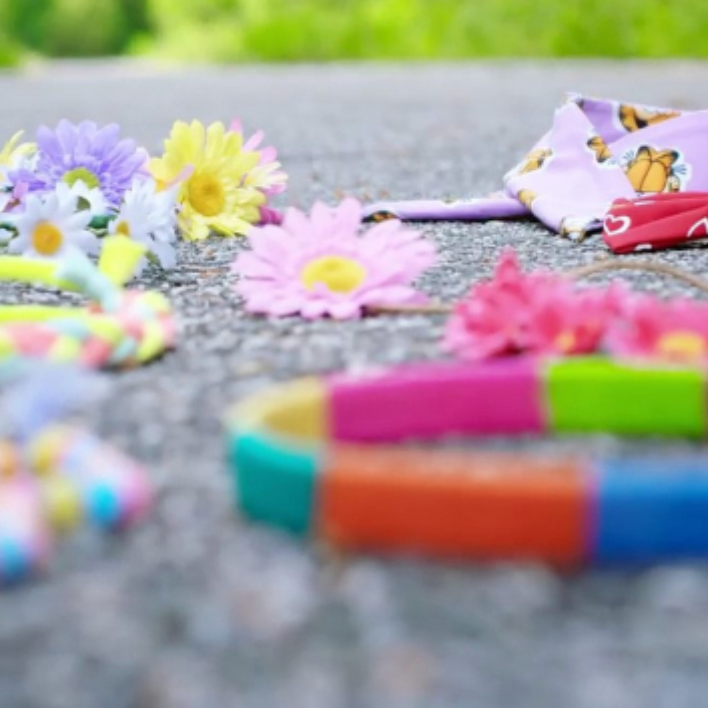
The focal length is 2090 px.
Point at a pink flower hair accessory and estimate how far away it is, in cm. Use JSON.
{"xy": [331, 265], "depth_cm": 62.0}
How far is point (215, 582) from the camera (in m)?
0.435
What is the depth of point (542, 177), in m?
0.811
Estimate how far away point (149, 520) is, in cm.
45.8
